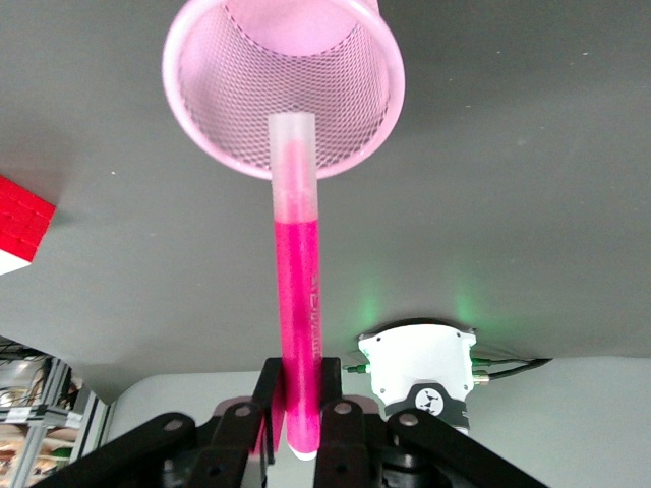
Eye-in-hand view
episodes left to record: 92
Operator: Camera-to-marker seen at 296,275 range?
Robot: approximately 13.9 cm
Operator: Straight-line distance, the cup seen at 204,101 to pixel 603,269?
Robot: approximately 49.0 cm
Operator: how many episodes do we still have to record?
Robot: There are 92 episodes left to record.
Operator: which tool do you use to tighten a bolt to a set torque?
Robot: A torque wrench
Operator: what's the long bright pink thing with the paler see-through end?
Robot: It looks like a pink marker or highlighter.
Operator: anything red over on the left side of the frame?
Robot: Yes, there's a red object with a white side at the left edge.
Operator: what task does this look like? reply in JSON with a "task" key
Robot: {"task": "put the pink marker in the pink mesh cup"}
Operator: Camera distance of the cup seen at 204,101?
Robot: approximately 16.8 cm
